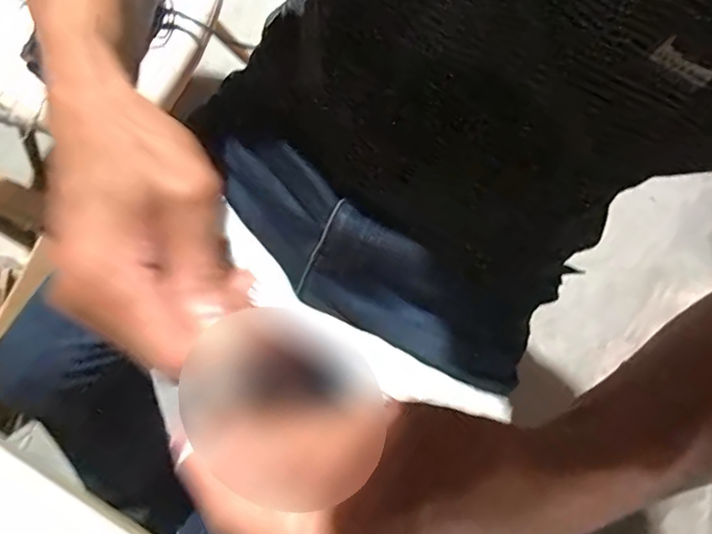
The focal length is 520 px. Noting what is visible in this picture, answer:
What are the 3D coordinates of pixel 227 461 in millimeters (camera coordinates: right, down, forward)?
(-52, 76, 206)

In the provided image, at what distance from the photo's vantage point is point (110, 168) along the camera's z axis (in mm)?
194

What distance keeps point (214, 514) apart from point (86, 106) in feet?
0.571

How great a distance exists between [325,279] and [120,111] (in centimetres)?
25.5

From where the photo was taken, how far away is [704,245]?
1.197 meters

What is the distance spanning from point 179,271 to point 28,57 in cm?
57.9

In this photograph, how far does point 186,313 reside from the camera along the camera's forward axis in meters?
0.195

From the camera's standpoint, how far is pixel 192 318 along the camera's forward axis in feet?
0.647

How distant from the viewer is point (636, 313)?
45.35 inches

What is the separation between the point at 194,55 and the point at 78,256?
0.517 meters

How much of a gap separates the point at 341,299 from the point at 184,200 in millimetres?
260

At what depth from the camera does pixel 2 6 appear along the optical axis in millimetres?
624

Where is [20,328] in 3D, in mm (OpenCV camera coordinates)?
(-337, 61, 499)

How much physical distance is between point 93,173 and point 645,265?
123.1cm

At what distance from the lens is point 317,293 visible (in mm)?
449

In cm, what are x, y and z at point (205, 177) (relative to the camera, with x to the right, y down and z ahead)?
(-6.0, -3.5, 19.9)

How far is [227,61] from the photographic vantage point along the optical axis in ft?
3.784

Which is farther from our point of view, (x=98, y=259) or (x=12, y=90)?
(x=12, y=90)

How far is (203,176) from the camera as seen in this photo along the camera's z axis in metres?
0.198

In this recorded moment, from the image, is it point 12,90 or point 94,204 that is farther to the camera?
point 12,90
